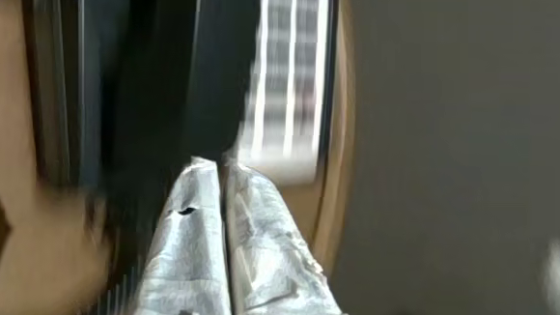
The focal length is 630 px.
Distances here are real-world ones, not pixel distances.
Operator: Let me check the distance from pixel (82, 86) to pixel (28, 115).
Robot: ~3 centimetres
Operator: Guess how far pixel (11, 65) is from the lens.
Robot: About 22 centimetres.
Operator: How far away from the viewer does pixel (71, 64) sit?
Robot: Estimated at 21 centimetres.
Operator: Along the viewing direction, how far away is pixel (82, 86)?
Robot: 21 centimetres from the camera.
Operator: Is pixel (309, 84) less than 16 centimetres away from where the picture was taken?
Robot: No.
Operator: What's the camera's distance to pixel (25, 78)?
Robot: Estimated at 23 centimetres.
